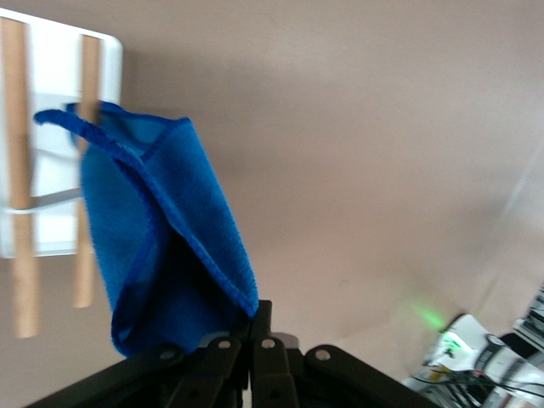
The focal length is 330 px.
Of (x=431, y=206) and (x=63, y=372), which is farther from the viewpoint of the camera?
(x=431, y=206)

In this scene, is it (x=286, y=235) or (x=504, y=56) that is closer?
(x=286, y=235)

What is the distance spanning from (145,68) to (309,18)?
213 millimetres

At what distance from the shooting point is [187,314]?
146 millimetres

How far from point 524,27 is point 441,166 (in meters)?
0.298

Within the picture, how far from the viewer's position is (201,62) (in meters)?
0.372

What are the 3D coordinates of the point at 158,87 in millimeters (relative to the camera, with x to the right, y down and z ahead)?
(-128, -132, 361)

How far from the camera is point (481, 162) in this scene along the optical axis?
0.771 metres

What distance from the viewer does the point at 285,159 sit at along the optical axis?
0.487m

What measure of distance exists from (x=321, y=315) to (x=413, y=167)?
36.2 centimetres

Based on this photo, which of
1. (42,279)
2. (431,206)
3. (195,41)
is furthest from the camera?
(431,206)

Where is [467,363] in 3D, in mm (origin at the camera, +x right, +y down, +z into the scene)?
(638, 514, 1077)

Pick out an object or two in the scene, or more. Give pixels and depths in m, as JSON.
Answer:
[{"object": "towel", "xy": [162, 229], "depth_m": 0.153}]

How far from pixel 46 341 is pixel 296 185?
1.318ft

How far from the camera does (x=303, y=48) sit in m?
0.425

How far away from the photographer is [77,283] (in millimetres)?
308

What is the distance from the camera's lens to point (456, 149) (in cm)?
69.4

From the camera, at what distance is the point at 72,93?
31.9 cm
